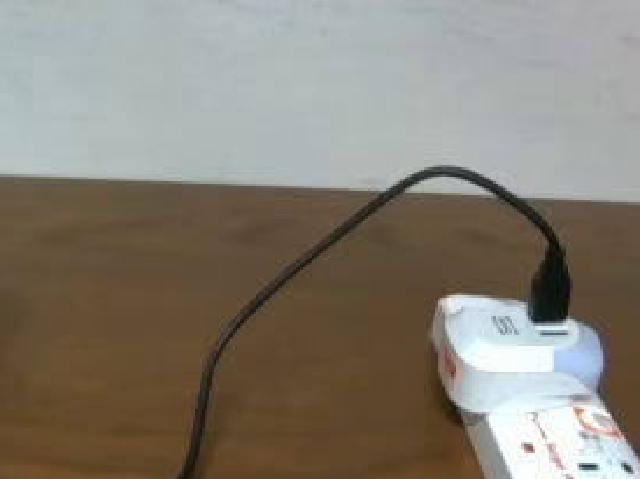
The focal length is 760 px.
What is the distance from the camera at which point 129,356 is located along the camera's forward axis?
39.7cm

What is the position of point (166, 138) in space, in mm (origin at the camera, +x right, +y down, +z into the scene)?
(-122, -79, 594)

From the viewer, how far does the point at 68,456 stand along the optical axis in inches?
12.81

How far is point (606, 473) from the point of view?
0.311 metres

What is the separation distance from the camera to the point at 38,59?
560 mm

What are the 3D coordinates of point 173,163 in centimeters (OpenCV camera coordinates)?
(-11.8, -6.0, 60.4)

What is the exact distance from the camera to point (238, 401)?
1.224ft

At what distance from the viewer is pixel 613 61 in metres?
0.593

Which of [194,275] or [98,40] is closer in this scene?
[194,275]

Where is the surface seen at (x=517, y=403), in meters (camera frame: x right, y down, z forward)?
(0.087, 0.074, 0.341)

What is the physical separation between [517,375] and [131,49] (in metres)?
0.377

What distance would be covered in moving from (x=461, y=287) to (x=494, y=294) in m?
0.021

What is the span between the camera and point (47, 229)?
1.710 feet

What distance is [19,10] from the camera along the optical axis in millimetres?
543

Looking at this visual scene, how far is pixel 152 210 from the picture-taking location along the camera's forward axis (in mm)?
562

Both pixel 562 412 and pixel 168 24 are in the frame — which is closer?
pixel 562 412

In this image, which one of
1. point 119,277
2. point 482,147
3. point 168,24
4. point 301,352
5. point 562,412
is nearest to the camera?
point 562,412

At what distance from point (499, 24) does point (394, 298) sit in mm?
231

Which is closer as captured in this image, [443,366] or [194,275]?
[443,366]

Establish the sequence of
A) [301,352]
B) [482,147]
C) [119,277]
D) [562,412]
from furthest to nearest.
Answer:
[482,147]
[119,277]
[301,352]
[562,412]

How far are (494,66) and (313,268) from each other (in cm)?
21.6

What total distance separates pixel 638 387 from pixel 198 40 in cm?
37.5

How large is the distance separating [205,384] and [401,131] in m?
0.307
